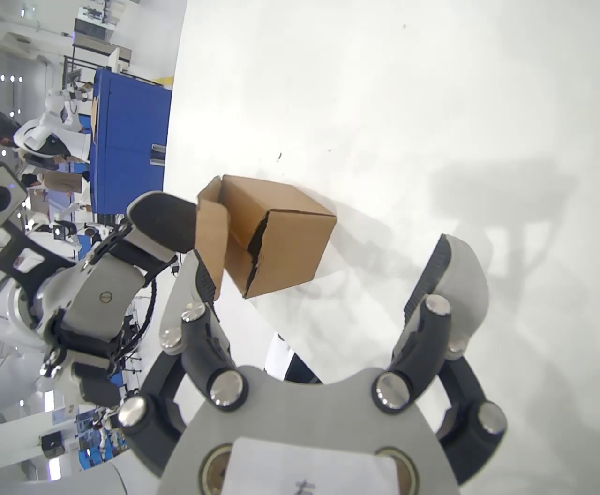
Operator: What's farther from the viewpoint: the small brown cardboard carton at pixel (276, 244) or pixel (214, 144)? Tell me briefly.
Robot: It's pixel (214, 144).
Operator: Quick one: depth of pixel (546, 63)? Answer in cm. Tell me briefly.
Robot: I'd estimate 11.8 cm.
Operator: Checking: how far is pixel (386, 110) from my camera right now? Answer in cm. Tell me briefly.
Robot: Roughly 18.2 cm from the viewpoint.
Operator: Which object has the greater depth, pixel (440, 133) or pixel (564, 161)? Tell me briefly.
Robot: Pixel (440, 133), by depth.
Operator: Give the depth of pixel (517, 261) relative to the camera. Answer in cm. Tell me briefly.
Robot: Roughly 13.2 cm from the viewpoint.
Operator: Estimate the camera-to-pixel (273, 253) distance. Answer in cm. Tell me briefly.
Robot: Depth: 18.0 cm.
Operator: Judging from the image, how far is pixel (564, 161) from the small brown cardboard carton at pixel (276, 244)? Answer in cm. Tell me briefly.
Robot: About 18.1 cm apart.
